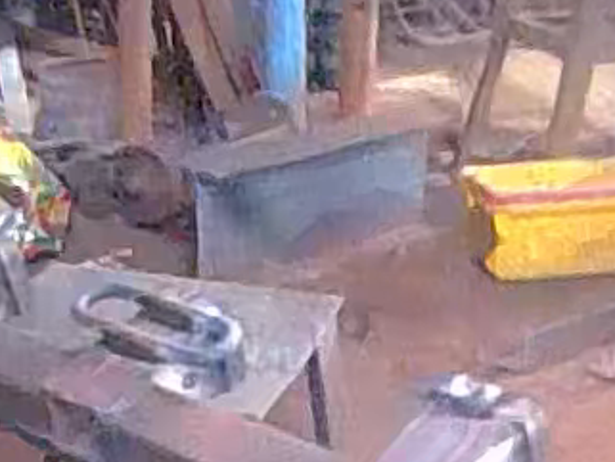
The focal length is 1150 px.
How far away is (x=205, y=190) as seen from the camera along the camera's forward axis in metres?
1.682

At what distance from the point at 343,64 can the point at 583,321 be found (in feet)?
4.446

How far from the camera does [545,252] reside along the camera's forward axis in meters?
1.741

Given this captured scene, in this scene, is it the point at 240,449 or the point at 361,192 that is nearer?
the point at 240,449

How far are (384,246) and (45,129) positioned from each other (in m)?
0.811

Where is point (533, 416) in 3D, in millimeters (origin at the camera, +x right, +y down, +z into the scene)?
(127, 105, 648)

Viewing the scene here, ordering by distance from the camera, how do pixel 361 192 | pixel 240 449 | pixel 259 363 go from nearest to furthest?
1. pixel 240 449
2. pixel 259 363
3. pixel 361 192

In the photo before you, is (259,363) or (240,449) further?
(259,363)

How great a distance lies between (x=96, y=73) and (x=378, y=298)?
0.784 metres

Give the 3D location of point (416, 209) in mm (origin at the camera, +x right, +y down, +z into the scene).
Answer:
(173, -32, 1860)

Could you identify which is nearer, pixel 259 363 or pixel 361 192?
pixel 259 363

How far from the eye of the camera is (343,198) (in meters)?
1.785

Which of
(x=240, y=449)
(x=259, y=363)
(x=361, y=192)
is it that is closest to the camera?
(x=240, y=449)

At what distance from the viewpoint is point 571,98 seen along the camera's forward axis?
2.642m

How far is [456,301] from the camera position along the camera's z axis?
77.53 inches

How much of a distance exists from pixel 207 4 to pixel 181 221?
0.441 meters

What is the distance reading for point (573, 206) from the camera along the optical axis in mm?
1709

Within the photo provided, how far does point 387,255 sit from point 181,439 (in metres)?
1.240

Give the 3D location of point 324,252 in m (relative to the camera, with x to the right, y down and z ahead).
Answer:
(0.026, 0.035, 1.861)

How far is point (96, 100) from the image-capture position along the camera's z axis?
2.281m

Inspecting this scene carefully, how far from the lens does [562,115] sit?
104.69 inches

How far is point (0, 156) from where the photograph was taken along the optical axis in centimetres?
172.3

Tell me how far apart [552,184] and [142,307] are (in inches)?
42.62
